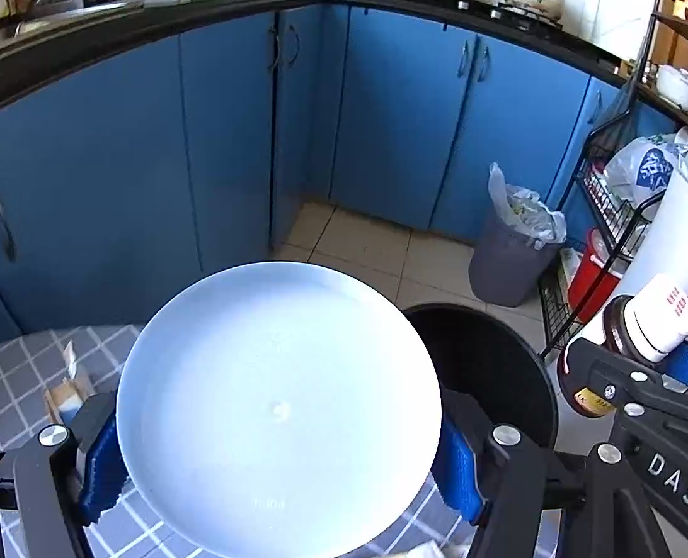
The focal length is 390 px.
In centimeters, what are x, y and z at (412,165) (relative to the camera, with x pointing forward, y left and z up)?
(122.9, -23.4, 36.7)

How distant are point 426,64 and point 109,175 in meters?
0.944

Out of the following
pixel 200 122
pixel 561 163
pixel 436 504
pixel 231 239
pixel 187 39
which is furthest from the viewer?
pixel 561 163

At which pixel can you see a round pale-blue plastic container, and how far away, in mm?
(277, 413), 77 mm

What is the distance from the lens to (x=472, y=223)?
1.323 metres

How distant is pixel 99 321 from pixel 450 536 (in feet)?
1.612

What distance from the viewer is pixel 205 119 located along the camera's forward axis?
0.580 m

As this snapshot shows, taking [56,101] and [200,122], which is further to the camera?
[200,122]

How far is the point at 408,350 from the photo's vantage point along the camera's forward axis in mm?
85

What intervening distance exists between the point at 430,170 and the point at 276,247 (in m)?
0.559

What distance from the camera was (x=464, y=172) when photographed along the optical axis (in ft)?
3.929

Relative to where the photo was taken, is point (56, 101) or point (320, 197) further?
point (320, 197)

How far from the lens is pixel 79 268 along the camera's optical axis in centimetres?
38.9

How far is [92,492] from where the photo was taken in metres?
0.056

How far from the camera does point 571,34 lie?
118.0 centimetres

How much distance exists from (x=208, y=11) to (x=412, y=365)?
2.017 feet

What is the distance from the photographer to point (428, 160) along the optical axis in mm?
1203

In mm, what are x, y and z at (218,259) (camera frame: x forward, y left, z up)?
(812, 271, 42)
